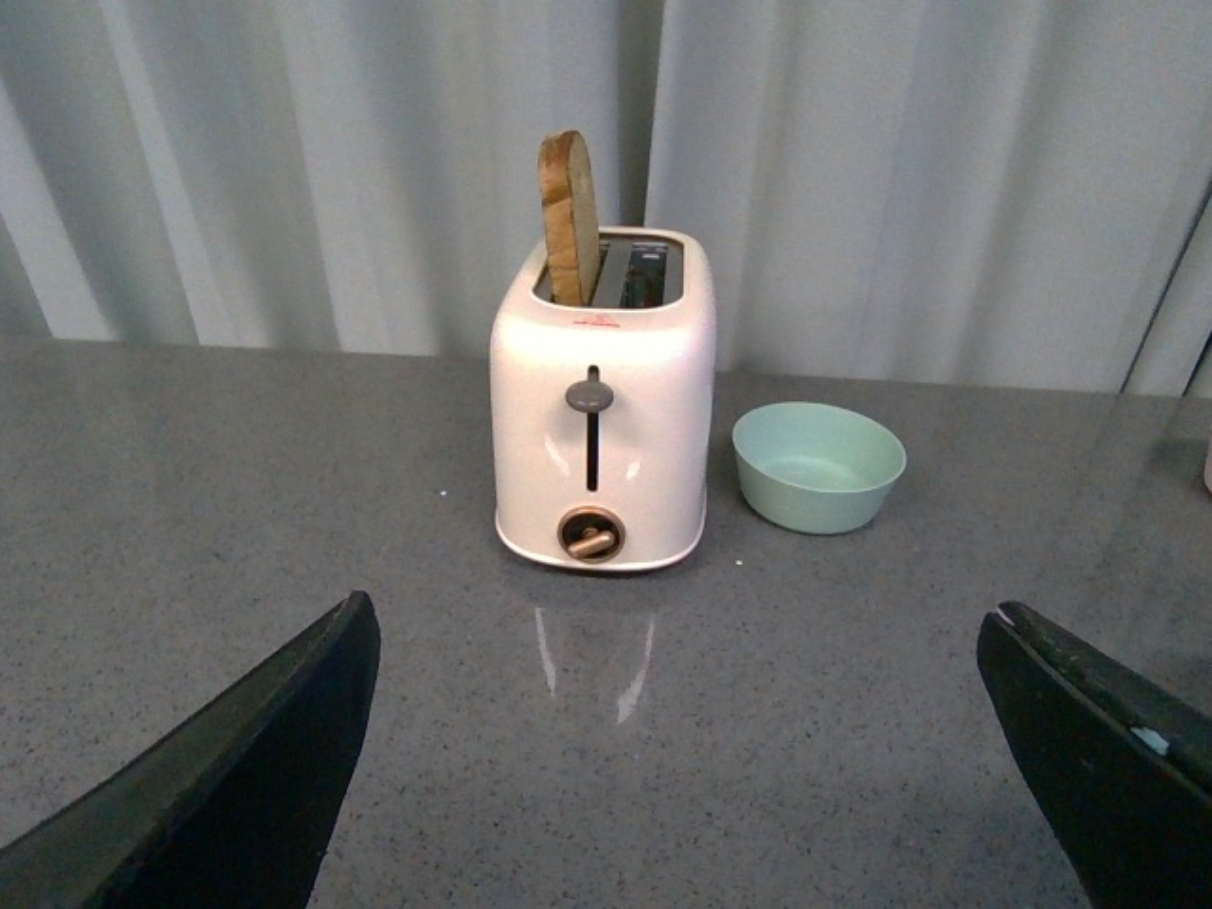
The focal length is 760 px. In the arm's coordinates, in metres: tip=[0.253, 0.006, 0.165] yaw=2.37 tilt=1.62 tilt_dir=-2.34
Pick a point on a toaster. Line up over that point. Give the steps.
Toaster: at (603, 383)
Going straight down, the gripper lands: below the picture
Error right in the picture ≈ -0.006 m
Error up in the picture ≈ 0.283 m
Picture right, in the arm's axes = (cos(yaw), sin(yaw)) = (cos(2.37), sin(2.37)) = (-0.717, 0.697)
Picture up, in the arm's axes = (-sin(yaw), cos(yaw)) = (-0.697, -0.717)
Move = error right · picture right + error up · picture up = -0.006 · (-0.717, 0.697) + 0.283 · (-0.697, -0.717) = (-0.193, -0.207) m
New position = tip + move = (0.253, 0.006) + (-0.193, -0.207) = (0.060, -0.201) m
Distance to move = √((-0.193)² + (-0.207)²) = 0.283 m
Already lined up (within 0.02 m)? 0.283 ≥ 0.02, so no
